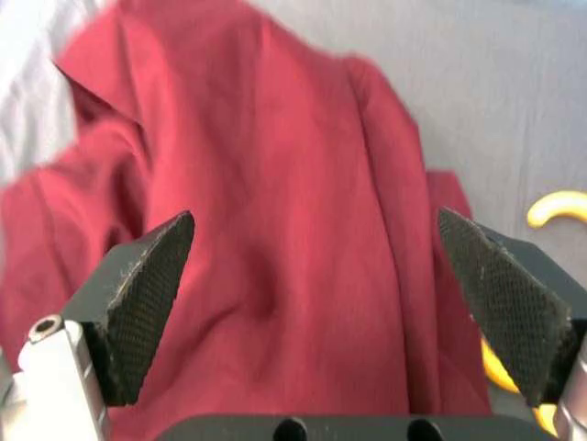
| camera-to-surface at (526, 139) distance | 21.5 centimetres |
| Distance (the surface at (526, 139), the surface at (362, 33)) | 13.9 centimetres |
| depth reading for the surface at (503, 219) | 20.6 centimetres |
| the surface at (545, 103) camera distance | 22.0 centimetres |
| depth reading for the surface at (406, 65) | 24.1 centimetres |
| distance the surface at (545, 103) to the surface at (514, 150) | 3.9 centimetres |
| 3D distance between the surface at (503, 219) and the surface at (485, 153) | 3.8 centimetres |
| the surface at (514, 150) depth from viewpoint | 21.5 centimetres |
